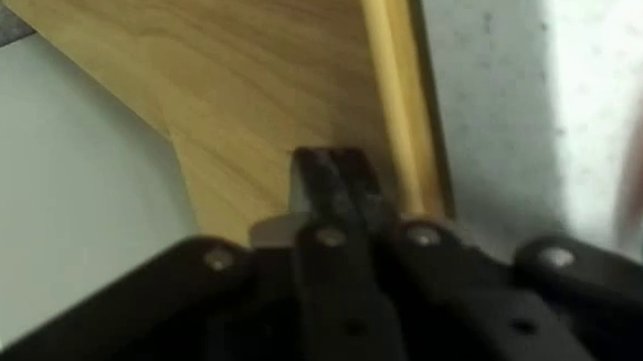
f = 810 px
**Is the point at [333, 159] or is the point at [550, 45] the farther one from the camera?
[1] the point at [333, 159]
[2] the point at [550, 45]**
1

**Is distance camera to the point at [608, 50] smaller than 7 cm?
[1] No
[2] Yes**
1

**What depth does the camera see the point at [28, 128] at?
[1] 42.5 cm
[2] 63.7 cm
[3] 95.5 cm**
2

